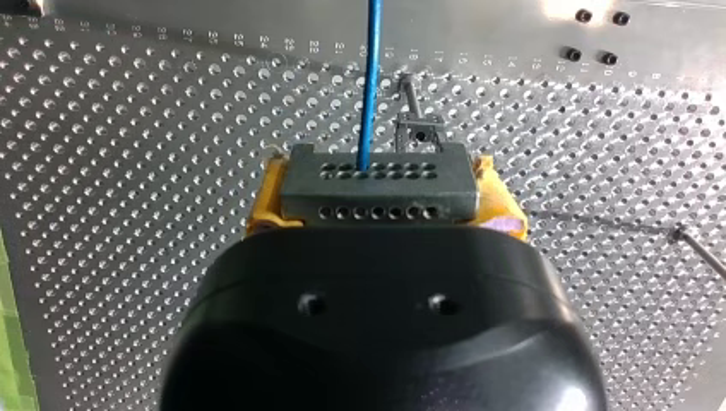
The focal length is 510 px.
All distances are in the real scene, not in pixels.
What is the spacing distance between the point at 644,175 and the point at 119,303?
1.735ft

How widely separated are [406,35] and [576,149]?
18.2 centimetres

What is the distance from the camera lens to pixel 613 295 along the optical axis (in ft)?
1.739

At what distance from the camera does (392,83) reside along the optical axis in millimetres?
425

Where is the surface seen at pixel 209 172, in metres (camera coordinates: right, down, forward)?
(-0.138, -0.036, 0.466)

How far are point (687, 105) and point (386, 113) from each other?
0.254 metres

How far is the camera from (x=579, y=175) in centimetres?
46.5

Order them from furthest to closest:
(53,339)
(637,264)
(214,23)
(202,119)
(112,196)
(53,339)
(637,264)
(112,196)
(202,119)
(214,23)

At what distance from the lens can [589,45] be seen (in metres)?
0.411

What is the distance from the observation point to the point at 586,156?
456mm

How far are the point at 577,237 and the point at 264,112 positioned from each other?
317 millimetres

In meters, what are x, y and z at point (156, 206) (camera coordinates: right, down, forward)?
(-0.192, -0.005, 0.480)

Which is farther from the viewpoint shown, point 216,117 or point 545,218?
point 545,218

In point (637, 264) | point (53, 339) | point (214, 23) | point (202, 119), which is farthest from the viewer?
point (53, 339)

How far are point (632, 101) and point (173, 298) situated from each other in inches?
18.54

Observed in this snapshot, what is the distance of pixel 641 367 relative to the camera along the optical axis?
0.578 m

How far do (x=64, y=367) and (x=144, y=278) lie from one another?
168 millimetres

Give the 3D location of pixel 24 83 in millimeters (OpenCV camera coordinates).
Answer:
(-279, -106, 425)

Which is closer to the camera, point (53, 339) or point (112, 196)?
point (112, 196)

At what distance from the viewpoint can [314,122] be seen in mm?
444

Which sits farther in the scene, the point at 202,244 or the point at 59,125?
the point at 202,244

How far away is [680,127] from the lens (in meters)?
0.444

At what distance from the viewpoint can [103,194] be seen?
47.5 centimetres
